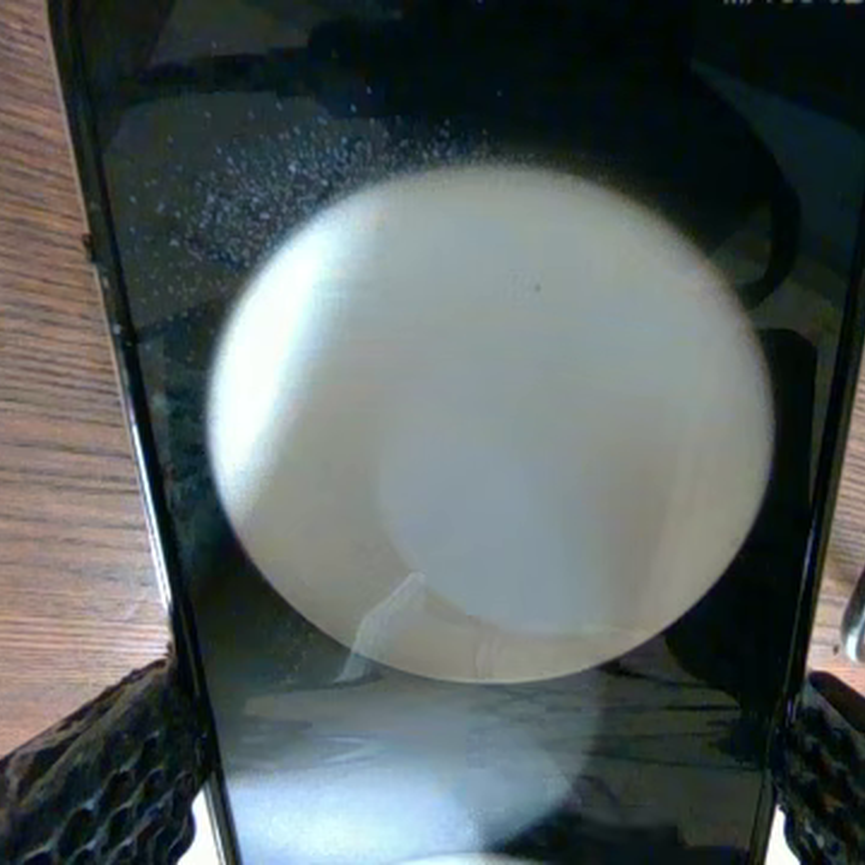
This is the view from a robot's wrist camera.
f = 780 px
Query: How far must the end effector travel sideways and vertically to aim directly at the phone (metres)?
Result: Left 0.02 meters / up 0.07 meters.
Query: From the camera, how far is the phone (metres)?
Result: 0.06 meters.
